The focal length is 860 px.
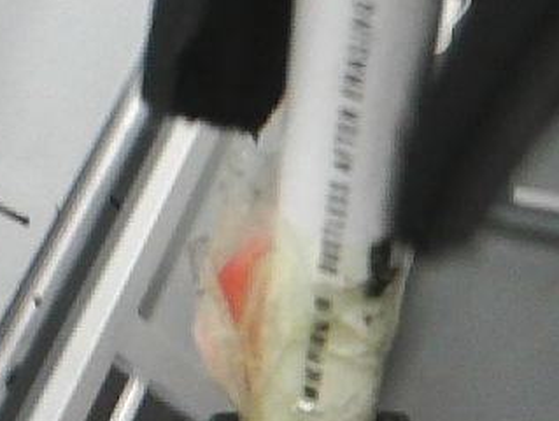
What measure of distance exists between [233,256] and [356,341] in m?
0.020

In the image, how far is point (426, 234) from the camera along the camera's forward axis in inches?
3.39

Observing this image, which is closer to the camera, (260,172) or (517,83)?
(517,83)

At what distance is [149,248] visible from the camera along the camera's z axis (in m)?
0.397

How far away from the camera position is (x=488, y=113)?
0.072 metres

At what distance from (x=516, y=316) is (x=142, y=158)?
0.810 metres

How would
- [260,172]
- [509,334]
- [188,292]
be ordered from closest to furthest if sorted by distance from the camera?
[260,172] < [188,292] < [509,334]

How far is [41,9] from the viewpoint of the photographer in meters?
0.315

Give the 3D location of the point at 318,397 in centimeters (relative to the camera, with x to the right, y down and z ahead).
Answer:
(0.4, 2.2, 10.0)

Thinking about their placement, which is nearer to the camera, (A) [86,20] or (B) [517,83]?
(B) [517,83]

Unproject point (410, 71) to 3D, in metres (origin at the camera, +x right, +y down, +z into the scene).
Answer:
(0.012, -0.013, 0.082)

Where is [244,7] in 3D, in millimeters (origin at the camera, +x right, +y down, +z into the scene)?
(-3, -19, 82)

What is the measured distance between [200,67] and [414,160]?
0.073 ft

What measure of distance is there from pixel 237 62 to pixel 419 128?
0.019 meters

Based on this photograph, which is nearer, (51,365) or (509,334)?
(51,365)

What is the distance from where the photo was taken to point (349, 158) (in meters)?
0.086

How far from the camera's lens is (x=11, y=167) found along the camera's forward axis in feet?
1.039

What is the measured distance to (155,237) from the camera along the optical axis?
0.400 meters

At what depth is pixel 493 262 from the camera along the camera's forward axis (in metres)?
1.147

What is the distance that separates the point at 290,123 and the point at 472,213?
0.067ft

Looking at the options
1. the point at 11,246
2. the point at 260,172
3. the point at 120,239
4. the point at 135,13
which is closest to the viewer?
the point at 260,172

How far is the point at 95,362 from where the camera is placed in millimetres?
377
